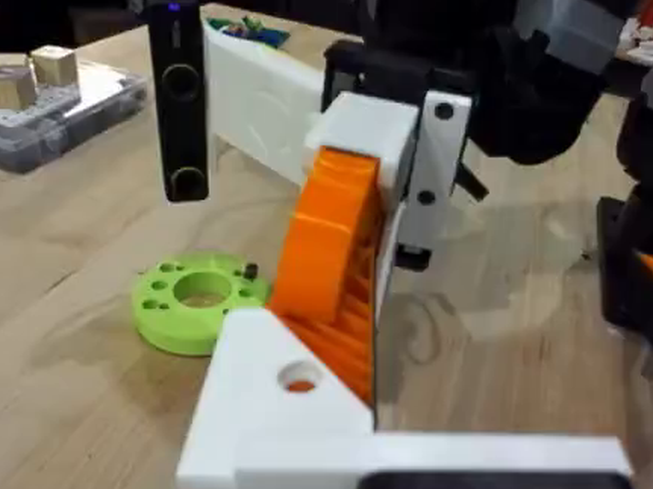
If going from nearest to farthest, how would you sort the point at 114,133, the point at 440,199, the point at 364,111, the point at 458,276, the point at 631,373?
1. the point at 364,111
2. the point at 440,199
3. the point at 631,373
4. the point at 458,276
5. the point at 114,133

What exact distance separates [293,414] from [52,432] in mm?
262

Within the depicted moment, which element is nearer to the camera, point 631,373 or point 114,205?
point 631,373

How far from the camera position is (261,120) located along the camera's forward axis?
290 millimetres

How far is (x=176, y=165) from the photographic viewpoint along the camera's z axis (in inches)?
13.22

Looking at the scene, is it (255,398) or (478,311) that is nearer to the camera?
(255,398)

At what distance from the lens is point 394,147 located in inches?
7.01

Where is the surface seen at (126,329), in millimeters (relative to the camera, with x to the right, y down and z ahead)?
(-130, 55, 373)

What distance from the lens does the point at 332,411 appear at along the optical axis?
9.8 centimetres

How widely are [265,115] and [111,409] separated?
18.6 cm

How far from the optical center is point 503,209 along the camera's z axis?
54.0 cm

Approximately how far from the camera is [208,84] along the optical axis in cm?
30.7

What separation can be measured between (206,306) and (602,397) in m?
0.273

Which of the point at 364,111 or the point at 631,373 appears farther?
the point at 631,373

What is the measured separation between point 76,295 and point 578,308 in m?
0.372

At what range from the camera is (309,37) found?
3.142 ft

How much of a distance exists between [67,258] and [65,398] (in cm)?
13.4

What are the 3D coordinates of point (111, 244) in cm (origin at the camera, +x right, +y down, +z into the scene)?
(-16.6, 0.0, 44.4)

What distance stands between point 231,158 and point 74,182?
14.5 cm

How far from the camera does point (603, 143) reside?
0.703m

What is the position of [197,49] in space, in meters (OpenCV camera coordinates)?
(-0.067, -0.103, 0.297)

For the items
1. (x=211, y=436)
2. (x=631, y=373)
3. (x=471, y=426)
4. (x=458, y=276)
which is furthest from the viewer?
(x=458, y=276)

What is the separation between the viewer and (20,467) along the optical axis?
0.957ft
